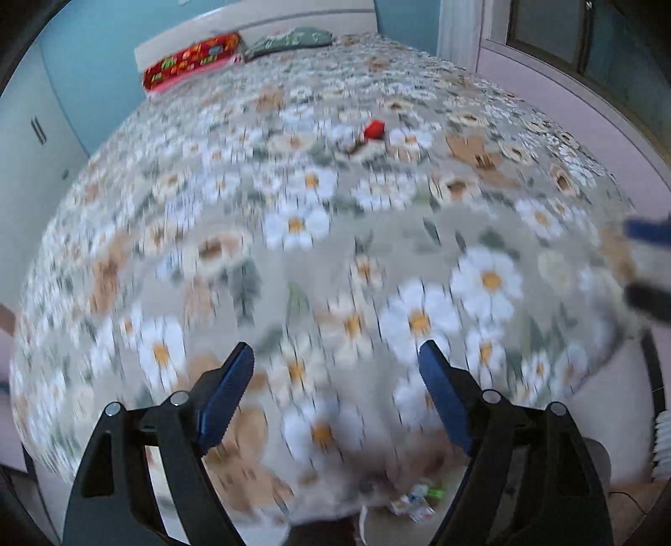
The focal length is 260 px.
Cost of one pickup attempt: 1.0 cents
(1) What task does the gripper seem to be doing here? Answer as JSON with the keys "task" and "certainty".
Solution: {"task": "possibly tidying up, such as picking the small red item off the bed and putting it in the bin", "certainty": "low"}
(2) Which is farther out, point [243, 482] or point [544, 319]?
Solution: point [544, 319]
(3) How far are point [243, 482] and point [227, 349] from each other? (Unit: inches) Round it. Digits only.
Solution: 5
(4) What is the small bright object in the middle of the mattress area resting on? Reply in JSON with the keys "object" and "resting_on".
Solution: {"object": "small red object", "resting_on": "floral bed sheet"}
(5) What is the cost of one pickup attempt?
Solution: One pickup attempt costs 1.0 cents.
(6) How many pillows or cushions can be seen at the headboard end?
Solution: Two
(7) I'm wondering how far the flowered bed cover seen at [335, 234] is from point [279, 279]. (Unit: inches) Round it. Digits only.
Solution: 3
